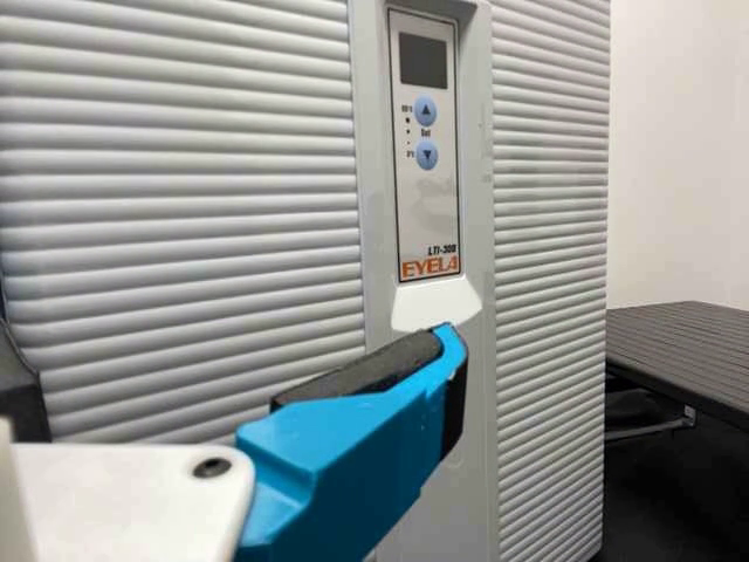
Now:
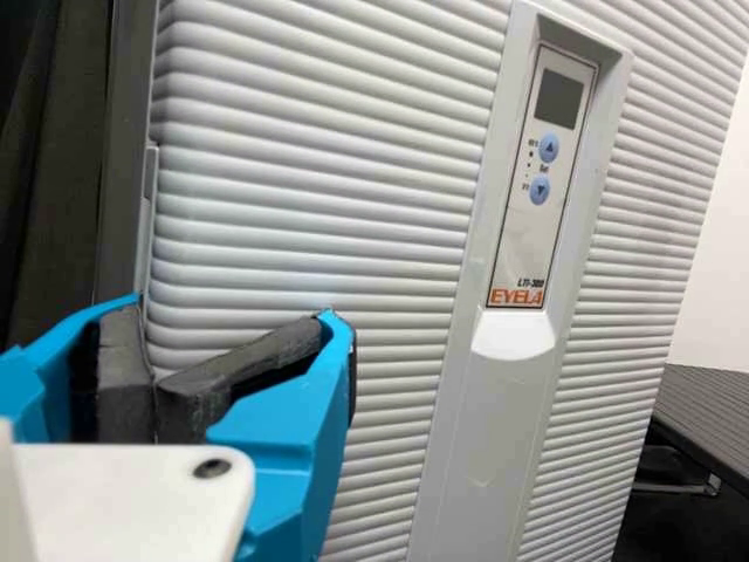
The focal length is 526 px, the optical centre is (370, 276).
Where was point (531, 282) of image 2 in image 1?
[443, 249]
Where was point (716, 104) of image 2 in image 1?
[591, 39]
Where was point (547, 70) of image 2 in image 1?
[402, 33]
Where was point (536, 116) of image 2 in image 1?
[403, 81]
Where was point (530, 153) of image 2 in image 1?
[407, 120]
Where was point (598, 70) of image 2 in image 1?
[457, 26]
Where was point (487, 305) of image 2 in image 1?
[400, 280]
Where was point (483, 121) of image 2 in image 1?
[346, 94]
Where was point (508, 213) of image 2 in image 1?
[399, 184]
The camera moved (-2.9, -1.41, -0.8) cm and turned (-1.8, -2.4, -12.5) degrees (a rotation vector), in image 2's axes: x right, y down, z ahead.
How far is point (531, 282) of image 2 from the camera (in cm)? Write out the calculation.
In image 1: (443, 249)
Lens distortion: small
Corrected for the turn = (443, 249) rotated by (1.8, 2.4, 12.5) degrees = (472, 251)
Shift in x = 472 - 531 = -59 px
Pixels from centre = 472 - 370 = 102 px
Depth = (focal length × move right - pixels from centre × move ahead) / shift = (526 × (-2.9) - 102 × (-0.8)) / (-59) = (-1525.4 - (-81.6)) / (-59) = -1443.8 / (-59) = 24.5 cm
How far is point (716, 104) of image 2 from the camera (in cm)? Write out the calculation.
In image 1: (591, 39)
Lens distortion: small
Corrected for the turn = (591, 39) rotated by (1.8, 2.4, 12.5) degrees = (670, 72)
Shift in x = 670 - 716 = -46 px
Pixels from centre = 670 - 370 = 300 px
Depth = (focal length × move right - pixels from centre × move ahead) / shift = (526 × (-2.9) - 300 × (-0.8)) / (-46) = (-1525.4 - (-240)) / (-46) = -1285.4 / (-46) = 27.9 cm
